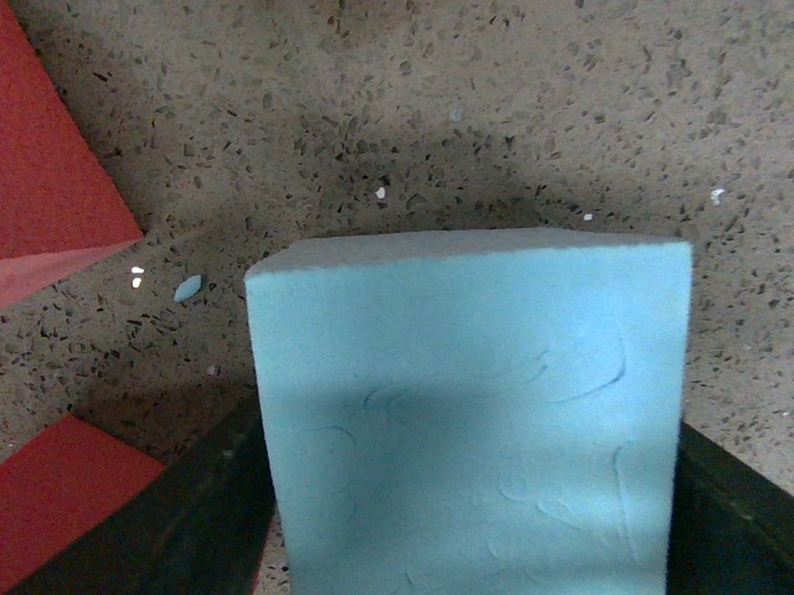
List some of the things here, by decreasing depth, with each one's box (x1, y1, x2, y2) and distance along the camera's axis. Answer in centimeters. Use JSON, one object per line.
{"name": "red block", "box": [0, 416, 164, 594], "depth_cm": 10.2}
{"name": "red block", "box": [0, 0, 141, 307], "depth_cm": 8.5}

